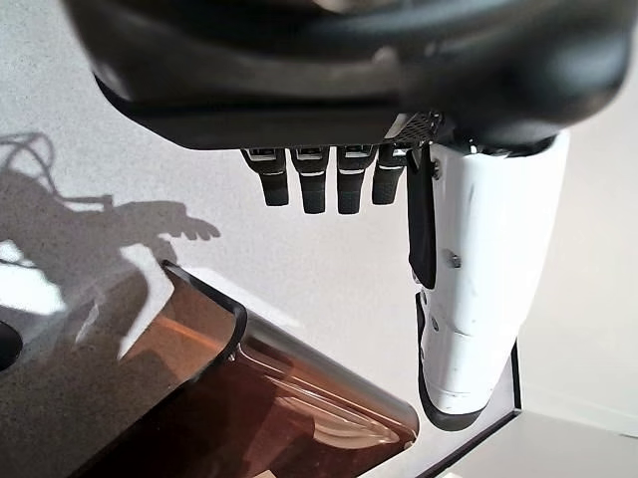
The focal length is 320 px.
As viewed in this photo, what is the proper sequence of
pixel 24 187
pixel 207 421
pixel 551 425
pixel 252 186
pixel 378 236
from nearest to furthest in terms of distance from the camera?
pixel 207 421 → pixel 24 187 → pixel 252 186 → pixel 378 236 → pixel 551 425

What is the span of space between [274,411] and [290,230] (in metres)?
0.450

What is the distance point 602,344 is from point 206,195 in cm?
137.7

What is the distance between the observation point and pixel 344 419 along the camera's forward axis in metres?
0.302

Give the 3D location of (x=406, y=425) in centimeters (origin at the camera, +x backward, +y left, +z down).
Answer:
(-33.6, -8.1, 20.4)

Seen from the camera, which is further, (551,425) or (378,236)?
(551,425)

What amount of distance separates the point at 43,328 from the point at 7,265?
9.0 centimetres

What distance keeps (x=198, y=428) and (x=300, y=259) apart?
456 millimetres

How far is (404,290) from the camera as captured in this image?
2.998 ft

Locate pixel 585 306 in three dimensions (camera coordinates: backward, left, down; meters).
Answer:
(-1.118, -0.894, 0.262)

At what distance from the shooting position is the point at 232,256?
0.599 m

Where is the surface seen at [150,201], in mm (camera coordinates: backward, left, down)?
(-515, 285, -47)

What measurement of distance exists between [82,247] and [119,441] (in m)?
0.305

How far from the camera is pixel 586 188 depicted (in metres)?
1.040

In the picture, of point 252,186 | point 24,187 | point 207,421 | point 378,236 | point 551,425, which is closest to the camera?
point 207,421

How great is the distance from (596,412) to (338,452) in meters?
1.365

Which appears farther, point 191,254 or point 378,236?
point 378,236

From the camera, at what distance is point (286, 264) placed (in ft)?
2.218

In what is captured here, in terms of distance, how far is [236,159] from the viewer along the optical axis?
2.050ft

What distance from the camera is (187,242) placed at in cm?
54.8

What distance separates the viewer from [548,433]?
3.765ft

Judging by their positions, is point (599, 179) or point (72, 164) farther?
point (599, 179)

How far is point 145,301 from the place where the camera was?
494 mm
